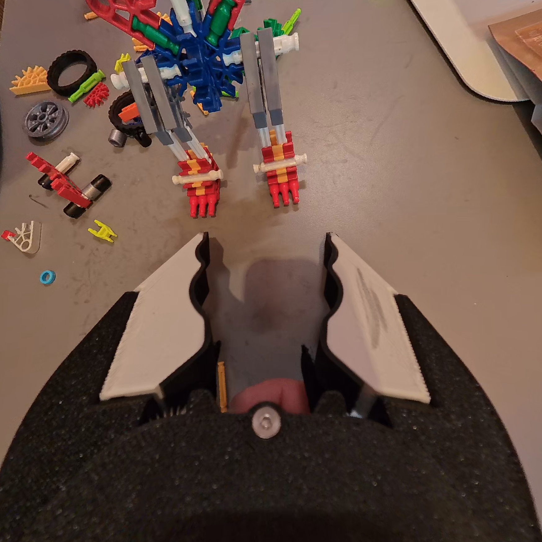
Query: What distance is there between pixel (417, 346) and the grey table at (390, 190)?
Result: Just about 11.2 centimetres.
Query: If you stretched a string from pixel (441, 181) straight to pixel (291, 288), how long would it be?
Result: Just about 11.0 centimetres.
Query: How far does the camera sit from the grey table at (390, 190)?
Result: 15.4 centimetres from the camera.
